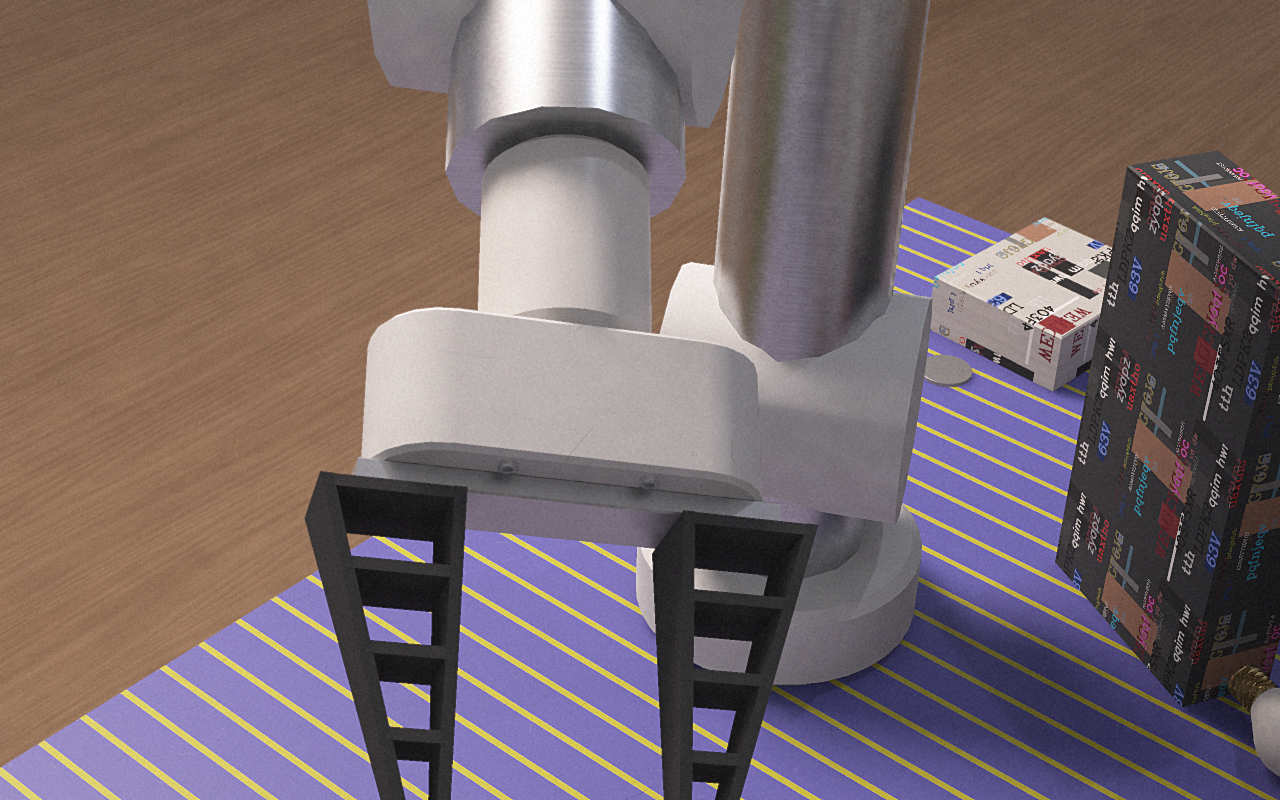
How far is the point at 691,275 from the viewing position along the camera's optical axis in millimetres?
722

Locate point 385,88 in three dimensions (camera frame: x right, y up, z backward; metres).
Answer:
(-0.344, 0.421, -2.779)

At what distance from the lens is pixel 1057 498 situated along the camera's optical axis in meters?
0.847

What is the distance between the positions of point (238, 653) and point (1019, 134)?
2119 millimetres

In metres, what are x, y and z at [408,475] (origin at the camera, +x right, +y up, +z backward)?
(-0.053, -0.017, -0.473)

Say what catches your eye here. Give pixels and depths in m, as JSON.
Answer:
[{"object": "box", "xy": [1184, 429], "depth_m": 0.709}]

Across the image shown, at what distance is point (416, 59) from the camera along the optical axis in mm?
553

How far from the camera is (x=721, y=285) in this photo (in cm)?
70.4

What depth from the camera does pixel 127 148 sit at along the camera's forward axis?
2.614 metres

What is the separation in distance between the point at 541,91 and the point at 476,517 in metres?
0.108

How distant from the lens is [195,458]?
2067mm

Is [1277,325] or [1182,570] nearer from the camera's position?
[1277,325]

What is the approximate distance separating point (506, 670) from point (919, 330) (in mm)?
196

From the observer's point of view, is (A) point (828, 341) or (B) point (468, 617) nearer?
(A) point (828, 341)

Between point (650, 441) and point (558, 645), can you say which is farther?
point (558, 645)

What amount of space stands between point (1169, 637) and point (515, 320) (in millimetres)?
353

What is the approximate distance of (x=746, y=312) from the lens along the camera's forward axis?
2.281ft

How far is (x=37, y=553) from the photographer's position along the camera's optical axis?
1.935 metres
